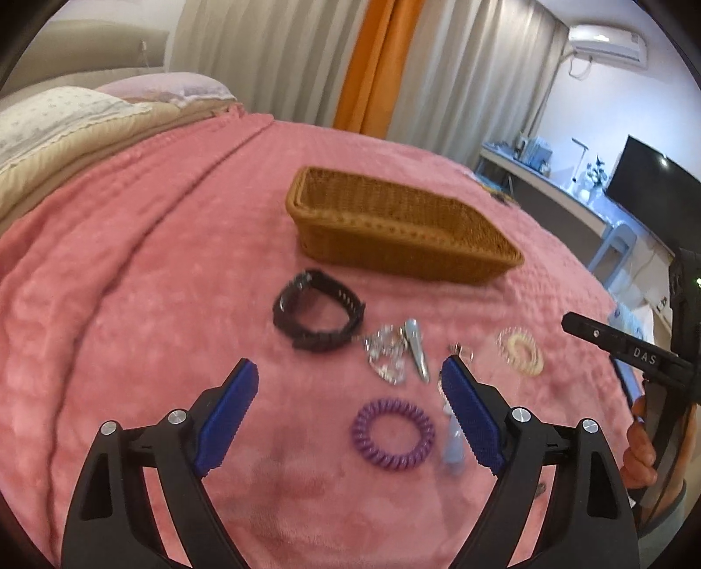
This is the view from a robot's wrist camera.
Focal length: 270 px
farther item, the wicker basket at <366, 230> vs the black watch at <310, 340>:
wicker basket
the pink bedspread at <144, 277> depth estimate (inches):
7.7
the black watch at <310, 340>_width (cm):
6.2
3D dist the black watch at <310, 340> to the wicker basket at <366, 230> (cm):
10.8
